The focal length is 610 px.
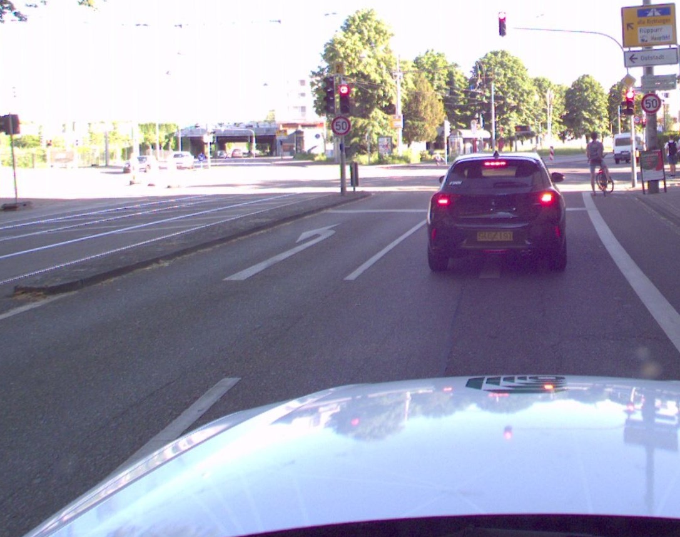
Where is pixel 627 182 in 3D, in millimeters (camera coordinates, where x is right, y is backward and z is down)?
(10627, -20684, -2902)

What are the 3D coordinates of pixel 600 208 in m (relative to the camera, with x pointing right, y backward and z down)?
(5.94, -12.96, -1.21)

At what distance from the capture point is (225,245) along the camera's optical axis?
10495 millimetres

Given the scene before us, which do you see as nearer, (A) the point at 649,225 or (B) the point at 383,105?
(A) the point at 649,225

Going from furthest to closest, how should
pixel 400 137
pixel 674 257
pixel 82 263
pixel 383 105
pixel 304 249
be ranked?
pixel 383 105 → pixel 400 137 → pixel 304 249 → pixel 82 263 → pixel 674 257

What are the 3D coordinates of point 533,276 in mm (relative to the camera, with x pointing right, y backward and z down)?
(2221, -6786, 137)

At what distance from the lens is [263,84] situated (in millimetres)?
62139

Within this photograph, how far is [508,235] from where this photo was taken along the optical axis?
6.82m

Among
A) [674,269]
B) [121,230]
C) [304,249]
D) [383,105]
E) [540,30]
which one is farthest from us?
[383,105]

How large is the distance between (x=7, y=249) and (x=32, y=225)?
4.31 metres

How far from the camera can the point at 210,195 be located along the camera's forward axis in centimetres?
2282

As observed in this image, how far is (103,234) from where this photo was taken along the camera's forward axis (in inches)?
518

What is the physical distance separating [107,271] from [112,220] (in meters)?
7.76

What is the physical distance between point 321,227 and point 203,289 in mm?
5010

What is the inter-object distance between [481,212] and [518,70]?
69416 millimetres

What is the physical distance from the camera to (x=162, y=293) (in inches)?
289

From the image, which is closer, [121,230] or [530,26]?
[121,230]

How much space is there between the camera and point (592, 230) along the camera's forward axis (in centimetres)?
985

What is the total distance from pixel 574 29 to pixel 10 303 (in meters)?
17.4

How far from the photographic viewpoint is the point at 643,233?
9.14 metres

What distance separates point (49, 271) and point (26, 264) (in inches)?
40.5

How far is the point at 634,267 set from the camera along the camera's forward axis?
687 cm

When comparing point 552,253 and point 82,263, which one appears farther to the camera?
point 82,263
